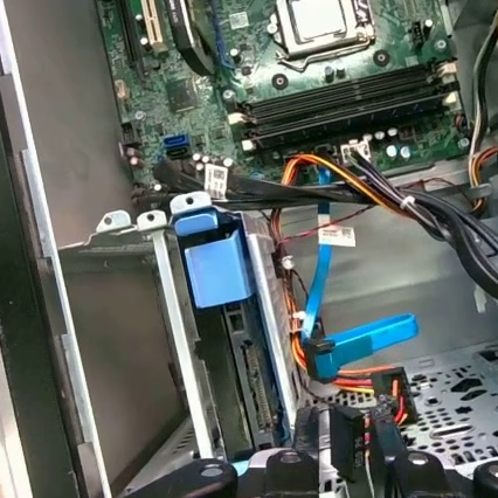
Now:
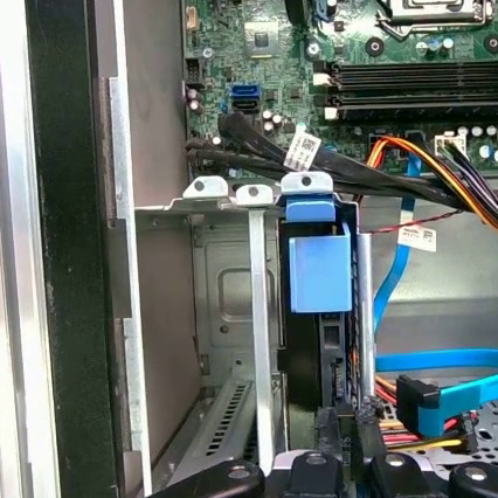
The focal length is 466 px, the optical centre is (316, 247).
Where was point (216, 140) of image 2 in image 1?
[158, 187]
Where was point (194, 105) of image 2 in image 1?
[134, 161]
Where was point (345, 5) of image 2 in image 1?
[248, 52]
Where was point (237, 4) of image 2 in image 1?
[158, 70]
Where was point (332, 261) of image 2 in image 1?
[222, 260]
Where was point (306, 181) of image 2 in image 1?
[190, 201]
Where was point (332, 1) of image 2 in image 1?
[234, 52]
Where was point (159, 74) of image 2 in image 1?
[94, 141]
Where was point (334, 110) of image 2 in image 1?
[250, 141]
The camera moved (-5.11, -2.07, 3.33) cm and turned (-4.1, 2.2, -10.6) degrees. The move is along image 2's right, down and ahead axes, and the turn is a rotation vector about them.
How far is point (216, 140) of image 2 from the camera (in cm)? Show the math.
Match in image 1: (158, 187)
Lens distortion: small
With the camera's turn undone = (158, 187) rotated by (4.1, -2.2, 10.6) degrees = (153, 121)
Parallax in x = 153 − 216 = -63 px
Pixels from centre = 153 − 316 = -163 px
Depth = (focal length × move right − pixels from centre × move ahead) ÷ parallax = (466 × (-5.11) − (-163) × 3.33) ÷ (-63) = (-2381.26 − (-542.79)) ÷ (-63) = -1838.47 ÷ (-63) = 29.2 cm
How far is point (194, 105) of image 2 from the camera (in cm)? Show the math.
Match in image 1: (134, 161)
Lens distortion: small
With the camera's turn undone = (134, 161) rotated by (4.1, -2.2, 10.6) degrees = (132, 89)
Parallax in x = 132 − 194 = -62 px
Pixels from centre = 132 − 316 = -184 px
Depth = (focal length × move right − pixels from centre × move ahead) ÷ parallax = (466 × (-5.11) − (-184) × 3.33) ÷ (-62) = (-2381.26 − (-612.72)) ÷ (-62) = -1768.54 ÷ (-62) = 28.5 cm
